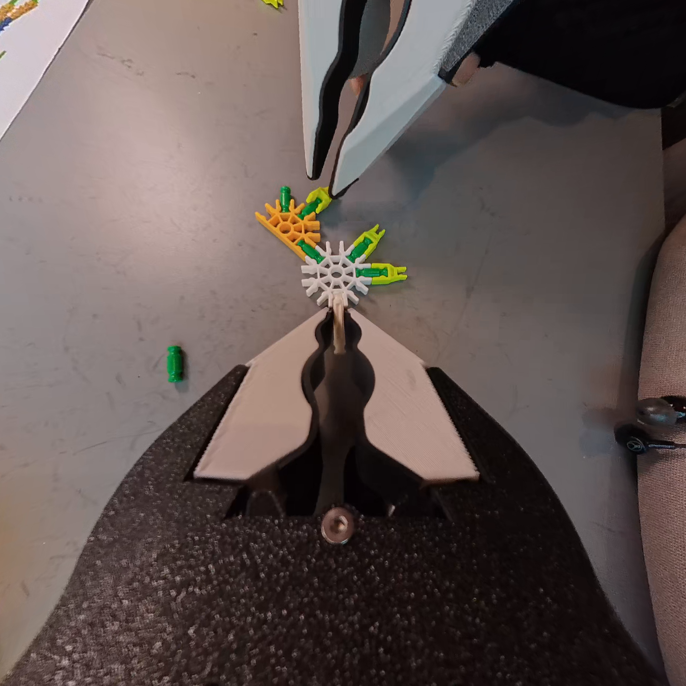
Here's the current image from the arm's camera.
<question>i need the depth for the grey table at column 148, row 222
[1] 7.7 cm [2] 16.1 cm</question>
<answer>2</answer>
<question>Depth check: which is nearer the camera, the white snowflake connector at column 336, row 274 or the loose green rod at column 174, row 363?
[1] the white snowflake connector [2] the loose green rod</question>
<answer>2</answer>
<question>I need to know which is nearer the camera, the spot at pixel column 281, row 37 or the pale rod at column 338, row 326.
[1] the pale rod at column 338, row 326 [2] the spot at pixel column 281, row 37</question>
<answer>1</answer>
<question>How far from the camera would you say the spot at pixel column 500, row 495 is?
[1] 12.1 cm [2] 6.1 cm</question>
<answer>2</answer>
